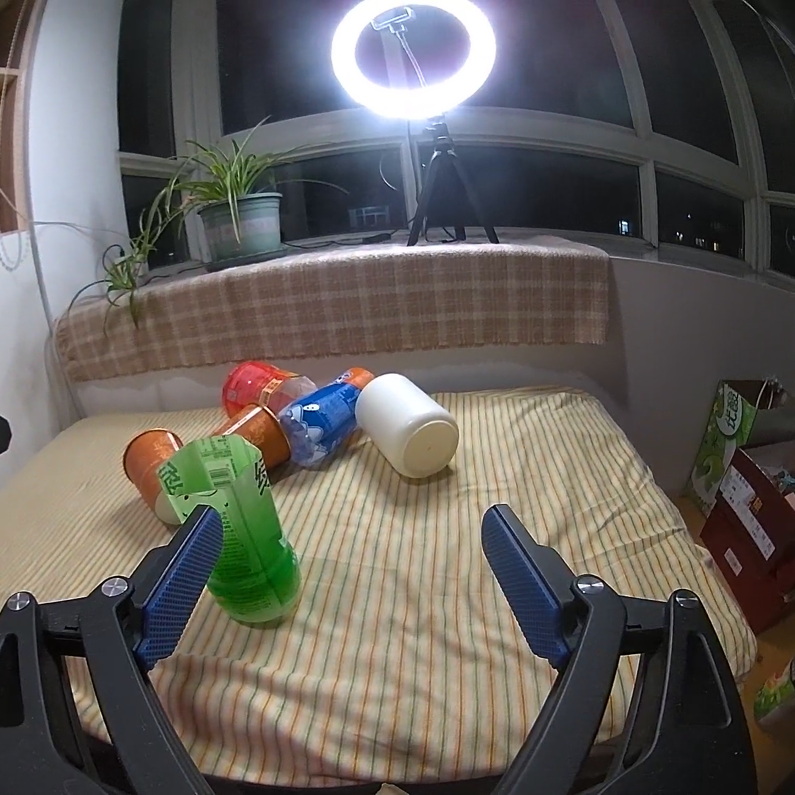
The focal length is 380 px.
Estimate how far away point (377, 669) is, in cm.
18.3
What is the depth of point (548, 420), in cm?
38.4
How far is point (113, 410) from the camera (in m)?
0.61
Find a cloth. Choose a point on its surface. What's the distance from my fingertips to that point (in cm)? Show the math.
Where the fingertips would meet: at (356, 510), depth ≈ 12.9 cm
Cloth: at (364, 299), depth ≈ 46.7 cm
Forward = object depth - fingertip depth = 46.7 - 12.9 = 33.8 cm
Right of the fingertips ≈ 1.4 cm
Down from the fingertips ≈ -17.3 cm
Total distance = √(forward² + right² + down²) = √(33.8² + 1.4² + (-17.3)²) = 38.0 cm
